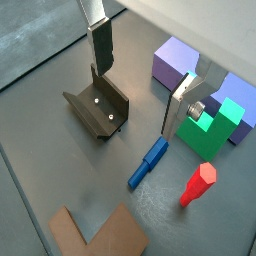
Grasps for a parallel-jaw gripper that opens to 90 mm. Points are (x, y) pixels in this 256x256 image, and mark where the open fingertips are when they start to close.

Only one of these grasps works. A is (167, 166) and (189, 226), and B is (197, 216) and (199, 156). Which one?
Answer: B

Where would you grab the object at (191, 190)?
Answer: [[186, 168], [211, 201]]

